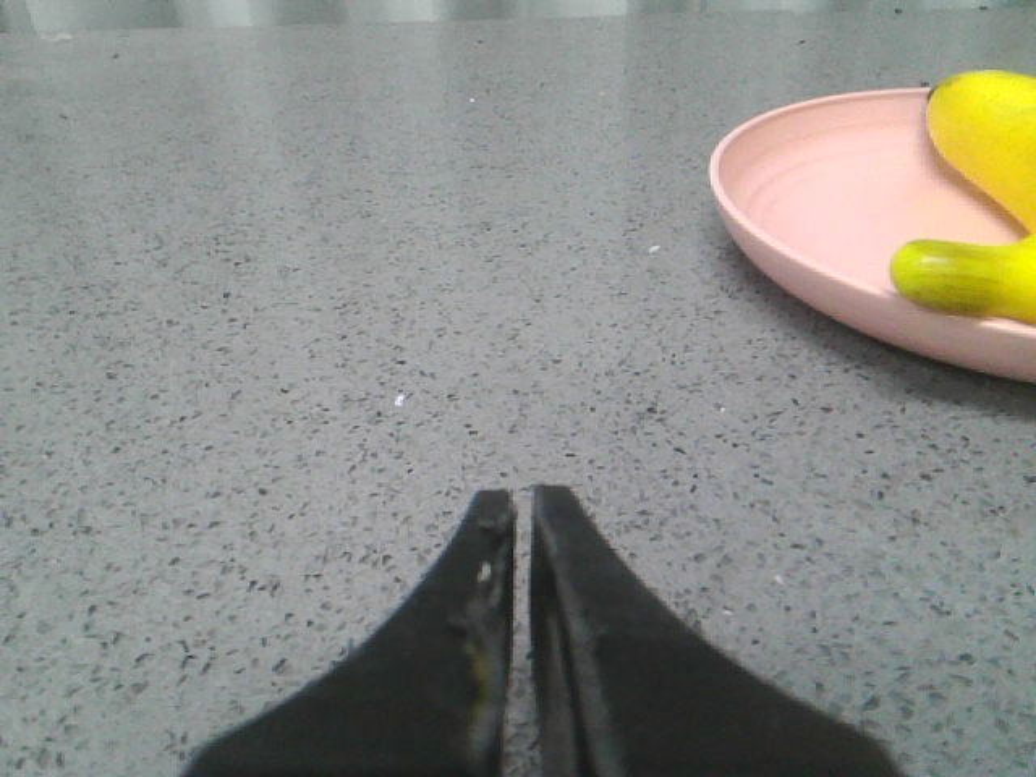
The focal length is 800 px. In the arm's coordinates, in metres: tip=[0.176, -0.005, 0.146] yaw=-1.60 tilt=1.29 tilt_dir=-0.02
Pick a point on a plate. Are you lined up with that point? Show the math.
Plate: pixel (826, 182)
Going straight down, the gripper lands at: (509, 734)
Offset right in the image ≈ 0.124 m
Offset up in the image ≈ 0.227 m
Image right, in the arm's axes = (cos(yaw), sin(yaw)) = (cos(-1.60), sin(-1.60)) = (-0.029, -1.000)
Image up, in the arm's axes = (-sin(yaw), cos(yaw)) = (1.000, -0.029)
Move = offset right × image right + offset up × image up = 0.124 × (-0.029, -1.000) + 0.227 × (1.000, -0.029) = (0.223, -0.131) m
Target = tip + move = (0.176, -0.005) + (0.223, -0.131) = (0.399, -0.136) m
Distance to move = √(0.223² + (-0.131)²) = 0.259 m
Lined up (within 0.02 m)? 0.259 ≥ 0.02, so no
